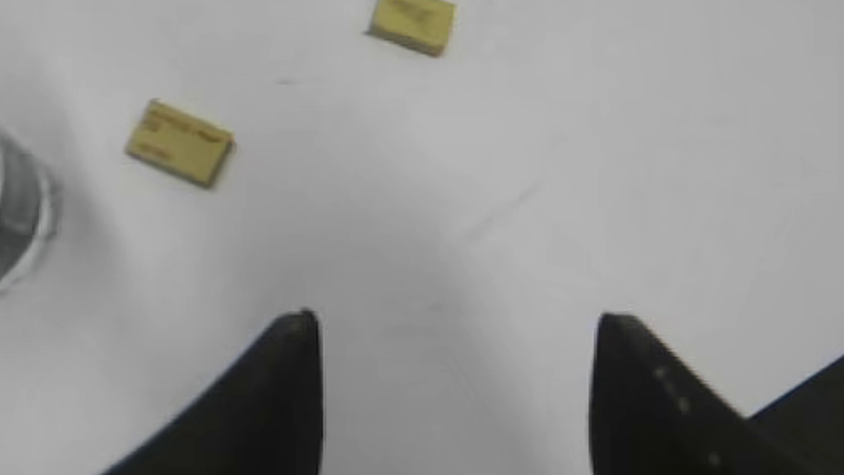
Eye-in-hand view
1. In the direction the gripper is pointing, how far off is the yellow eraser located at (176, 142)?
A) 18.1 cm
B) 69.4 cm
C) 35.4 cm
A) 18.1 cm
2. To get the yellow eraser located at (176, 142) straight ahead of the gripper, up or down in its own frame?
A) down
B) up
A) down
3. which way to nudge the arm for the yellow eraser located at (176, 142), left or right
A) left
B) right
A) left
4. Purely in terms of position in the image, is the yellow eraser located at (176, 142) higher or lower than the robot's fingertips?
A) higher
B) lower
A) higher
